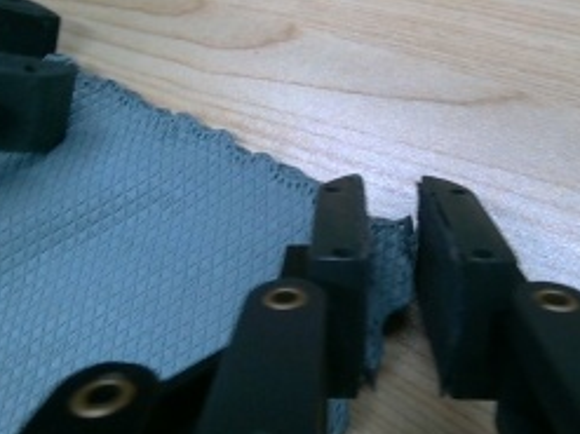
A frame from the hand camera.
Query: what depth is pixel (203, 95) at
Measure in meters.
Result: About 0.145 m
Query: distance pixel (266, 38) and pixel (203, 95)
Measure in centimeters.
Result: About 2.4 cm
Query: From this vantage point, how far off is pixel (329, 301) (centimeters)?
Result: About 7.3 cm
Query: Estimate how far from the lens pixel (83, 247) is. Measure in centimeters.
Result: About 11.9 cm
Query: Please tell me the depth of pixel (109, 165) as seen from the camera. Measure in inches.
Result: About 5.0 in
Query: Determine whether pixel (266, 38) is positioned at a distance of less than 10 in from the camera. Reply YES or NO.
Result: YES
